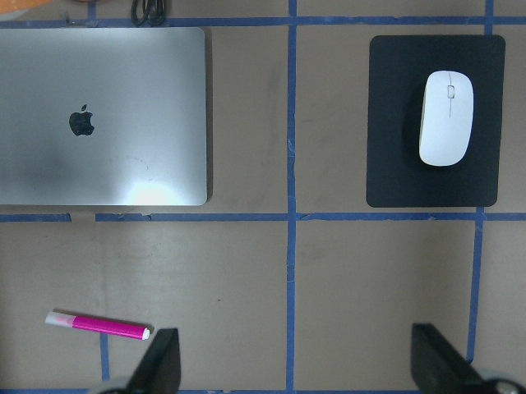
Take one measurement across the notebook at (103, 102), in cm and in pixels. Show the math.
Actual span ≈ 21.1 cm
Endpoints: (103, 28), (103, 204)
Apparent span = 204 − 28 = 176 px
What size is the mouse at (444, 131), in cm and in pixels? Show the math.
Actual span ≈ 11.0 cm
Endpoints: (442, 165), (450, 71)
Apparent span = √((450 − 442)² + (165 − 71)²) = 94 px
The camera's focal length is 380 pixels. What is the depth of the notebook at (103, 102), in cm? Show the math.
Depth = focal length × actual span ÷ apparent span = 380 × 21.1 ÷ 176 = 45.6 cm
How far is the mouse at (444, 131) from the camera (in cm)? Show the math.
Depth = focal length × actual span ÷ apparent span = 380 × 11.0 ÷ 94 = 44.5 cm
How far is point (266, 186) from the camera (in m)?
0.475
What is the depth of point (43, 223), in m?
0.484
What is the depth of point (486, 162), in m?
0.467
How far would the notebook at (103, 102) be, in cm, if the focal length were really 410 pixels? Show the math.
Depth = focal length × actual span ÷ apparent span = 410 × 21.1 ÷ 176 = 49.2 cm
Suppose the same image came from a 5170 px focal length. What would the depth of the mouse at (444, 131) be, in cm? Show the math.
Depth = focal length × actual span ÷ apparent span = 5170 × 11.0 ÷ 94 = 605.0 cm
